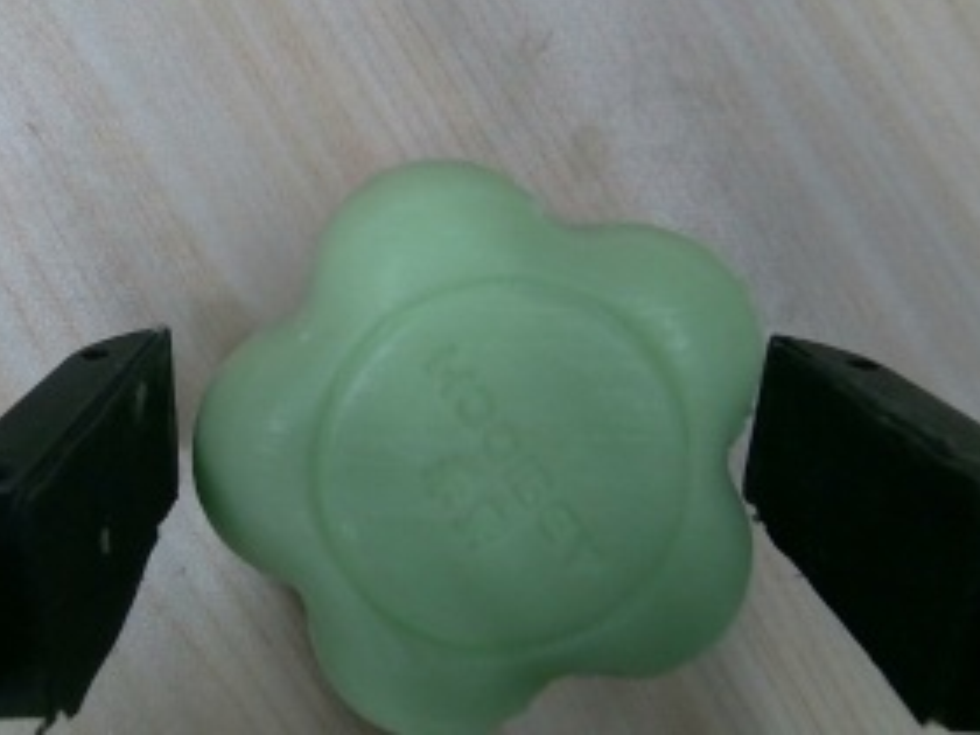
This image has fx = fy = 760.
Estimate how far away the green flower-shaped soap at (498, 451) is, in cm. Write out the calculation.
Physical span ≈ 5.6 cm
Endpoints: (198, 436), (726, 463)
Span in the image = √((726 − 198)² + (463 − 436)²) = 529 px
Depth = focal length × physical span ÷ span in the image = 760 × 5.6 ÷ 529 = 8.0 cm
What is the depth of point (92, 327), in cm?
11.0
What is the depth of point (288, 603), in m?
0.114
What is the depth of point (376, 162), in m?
0.110
